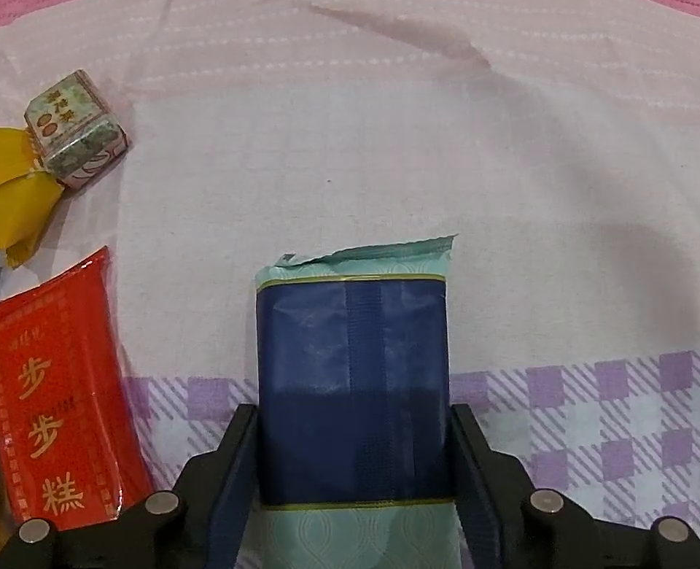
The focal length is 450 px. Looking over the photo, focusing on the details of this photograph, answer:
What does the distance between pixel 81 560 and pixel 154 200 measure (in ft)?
0.400

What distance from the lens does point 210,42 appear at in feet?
0.591

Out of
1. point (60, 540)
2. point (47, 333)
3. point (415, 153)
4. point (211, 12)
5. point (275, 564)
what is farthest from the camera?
point (211, 12)

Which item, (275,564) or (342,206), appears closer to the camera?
(275,564)

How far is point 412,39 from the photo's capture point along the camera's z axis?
17.7cm

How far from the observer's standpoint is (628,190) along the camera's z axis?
149 mm

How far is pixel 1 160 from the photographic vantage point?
0.402 feet

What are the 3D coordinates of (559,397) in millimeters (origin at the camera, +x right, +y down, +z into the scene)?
(64, 34, 123)

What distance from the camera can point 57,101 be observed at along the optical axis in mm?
145

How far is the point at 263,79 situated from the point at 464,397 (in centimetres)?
14.2

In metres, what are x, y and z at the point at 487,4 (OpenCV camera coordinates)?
(0.070, -0.144, 0.191)

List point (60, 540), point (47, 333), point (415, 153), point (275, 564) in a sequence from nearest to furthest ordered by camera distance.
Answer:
1. point (60, 540)
2. point (275, 564)
3. point (47, 333)
4. point (415, 153)

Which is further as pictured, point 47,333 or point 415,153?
point 415,153

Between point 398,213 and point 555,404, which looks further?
point 398,213

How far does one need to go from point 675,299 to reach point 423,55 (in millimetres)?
140

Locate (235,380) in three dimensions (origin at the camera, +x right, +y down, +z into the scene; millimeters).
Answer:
(-33, 28, 126)

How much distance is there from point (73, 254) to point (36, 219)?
0.066ft

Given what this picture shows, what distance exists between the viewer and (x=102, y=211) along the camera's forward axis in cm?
14.9

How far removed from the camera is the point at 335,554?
95 millimetres

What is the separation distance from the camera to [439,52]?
0.570ft

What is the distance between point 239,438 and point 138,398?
0.047 metres

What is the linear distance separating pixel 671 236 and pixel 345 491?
14.9 centimetres

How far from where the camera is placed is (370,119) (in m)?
0.159
